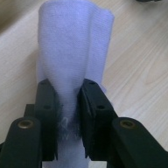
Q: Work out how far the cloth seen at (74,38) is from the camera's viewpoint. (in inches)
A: 3.2 in
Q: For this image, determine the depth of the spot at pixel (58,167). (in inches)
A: 3.8 in
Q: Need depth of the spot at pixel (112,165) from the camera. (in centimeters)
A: 7.5 cm
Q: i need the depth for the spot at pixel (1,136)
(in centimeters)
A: 13.6 cm
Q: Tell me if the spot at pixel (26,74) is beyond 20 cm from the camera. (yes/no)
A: no
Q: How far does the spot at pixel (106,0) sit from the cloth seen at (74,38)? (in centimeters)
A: 12.3 cm
